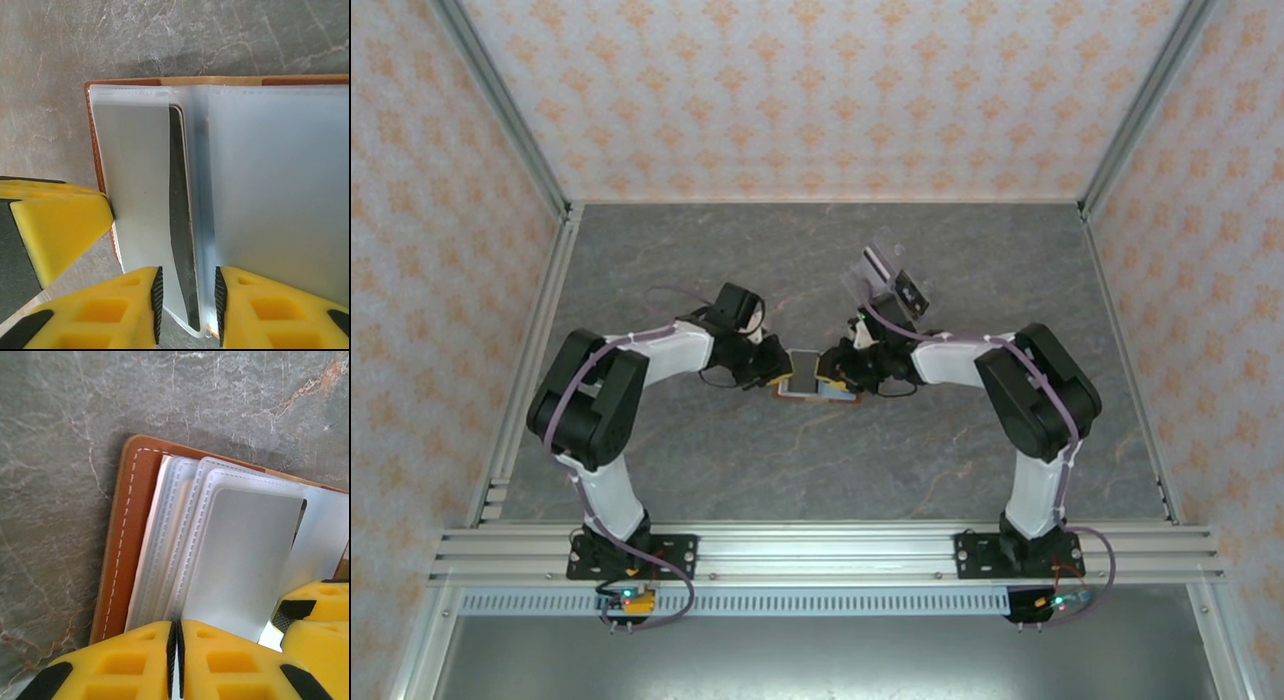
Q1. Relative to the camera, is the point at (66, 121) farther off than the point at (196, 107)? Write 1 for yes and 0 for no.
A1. 1

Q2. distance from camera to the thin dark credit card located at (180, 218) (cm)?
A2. 9.3 centimetres.

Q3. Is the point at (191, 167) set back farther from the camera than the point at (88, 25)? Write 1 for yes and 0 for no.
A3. 0

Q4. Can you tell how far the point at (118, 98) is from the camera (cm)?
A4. 10.2 centimetres.

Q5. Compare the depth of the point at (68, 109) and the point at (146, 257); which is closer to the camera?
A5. The point at (146, 257).

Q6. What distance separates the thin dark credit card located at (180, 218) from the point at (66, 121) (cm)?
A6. 13.0 centimetres.

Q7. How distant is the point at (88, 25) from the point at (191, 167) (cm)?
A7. 9.3 centimetres.

